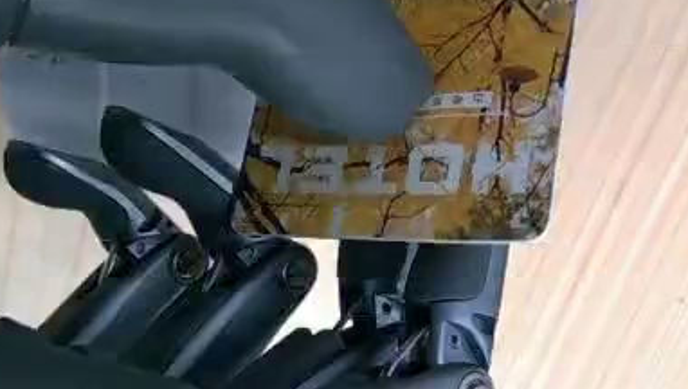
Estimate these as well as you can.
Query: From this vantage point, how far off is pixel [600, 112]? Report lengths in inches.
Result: about 9 inches
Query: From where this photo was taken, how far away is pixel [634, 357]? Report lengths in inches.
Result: about 11 inches
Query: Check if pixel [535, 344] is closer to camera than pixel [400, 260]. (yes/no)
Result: no
